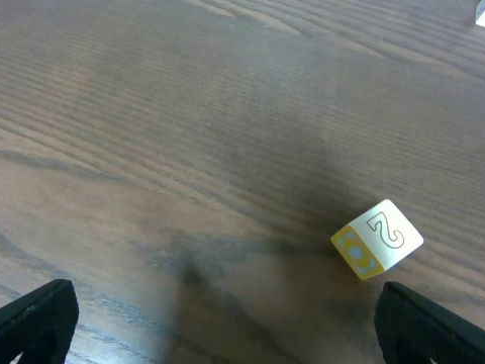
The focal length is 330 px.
Measured at the fingertips, my distance to the cube located at (379,238) is 11.2cm.
